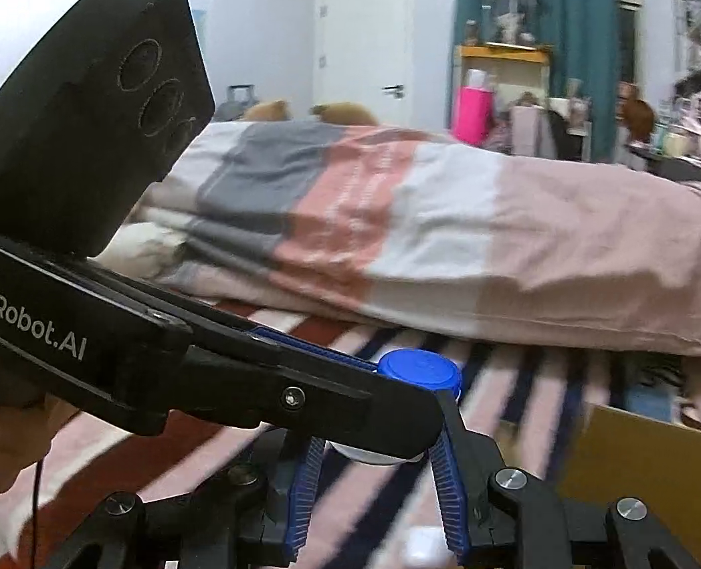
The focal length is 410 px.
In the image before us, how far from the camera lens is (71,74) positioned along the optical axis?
7.2cm

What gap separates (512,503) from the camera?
70mm

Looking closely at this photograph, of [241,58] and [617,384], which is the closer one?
[617,384]

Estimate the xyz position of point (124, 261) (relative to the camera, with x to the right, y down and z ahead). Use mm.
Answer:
(-404, -42, 658)

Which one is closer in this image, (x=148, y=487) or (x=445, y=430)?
(x=445, y=430)

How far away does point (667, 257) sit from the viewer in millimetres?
403

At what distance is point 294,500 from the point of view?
7.9 cm

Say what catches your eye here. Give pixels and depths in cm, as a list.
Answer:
- earbud case [425, 548]: 26.6 cm

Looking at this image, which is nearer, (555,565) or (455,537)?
(555,565)

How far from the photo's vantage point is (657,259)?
1.343 ft

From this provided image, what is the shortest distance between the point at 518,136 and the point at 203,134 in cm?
212.3

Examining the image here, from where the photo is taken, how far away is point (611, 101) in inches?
83.58

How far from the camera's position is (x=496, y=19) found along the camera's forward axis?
2.256 metres

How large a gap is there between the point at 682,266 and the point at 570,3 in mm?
2680

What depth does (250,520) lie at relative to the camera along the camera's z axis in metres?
0.073

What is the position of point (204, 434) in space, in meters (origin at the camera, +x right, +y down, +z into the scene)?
(-0.154, 0.156, 0.392)

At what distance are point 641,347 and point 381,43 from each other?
10.565ft

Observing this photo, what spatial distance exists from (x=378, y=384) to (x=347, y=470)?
30.9cm
